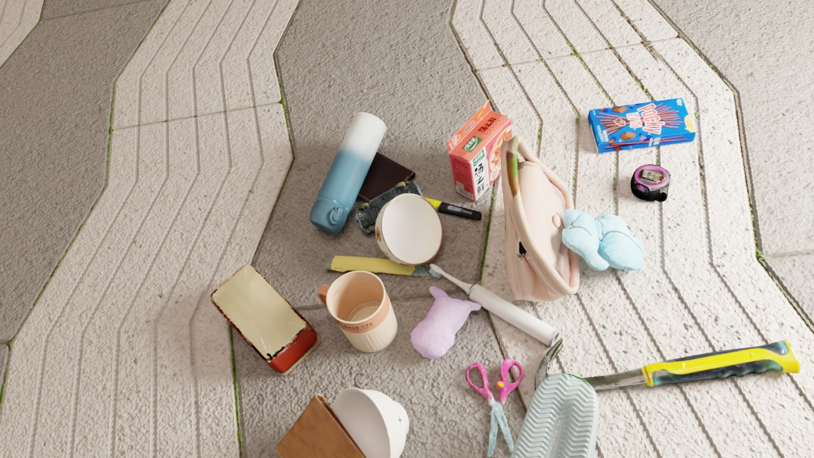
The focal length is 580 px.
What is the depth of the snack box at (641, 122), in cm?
99.3
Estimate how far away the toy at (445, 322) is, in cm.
84.6
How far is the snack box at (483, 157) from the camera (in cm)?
95.9
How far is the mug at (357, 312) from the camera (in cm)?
84.6
